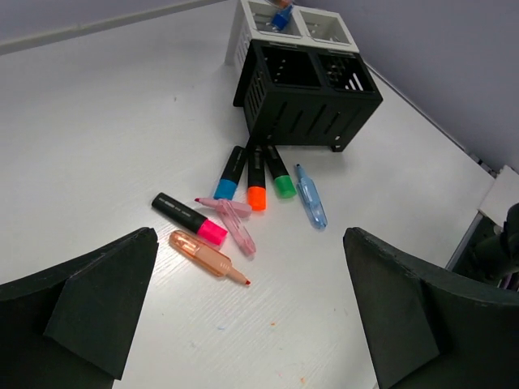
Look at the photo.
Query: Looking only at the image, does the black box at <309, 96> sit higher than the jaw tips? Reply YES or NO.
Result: YES
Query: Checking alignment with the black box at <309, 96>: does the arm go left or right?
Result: right
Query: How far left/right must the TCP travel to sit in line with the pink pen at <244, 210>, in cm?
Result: left 1.7 cm
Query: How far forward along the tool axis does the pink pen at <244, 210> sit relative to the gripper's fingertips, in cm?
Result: 18.2 cm
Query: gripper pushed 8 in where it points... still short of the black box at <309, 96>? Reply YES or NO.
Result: YES
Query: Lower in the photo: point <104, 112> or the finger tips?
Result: the finger tips
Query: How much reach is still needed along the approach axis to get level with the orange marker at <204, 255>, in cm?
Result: 11.4 cm
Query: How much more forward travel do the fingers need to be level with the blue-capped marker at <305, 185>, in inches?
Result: 9.9 in
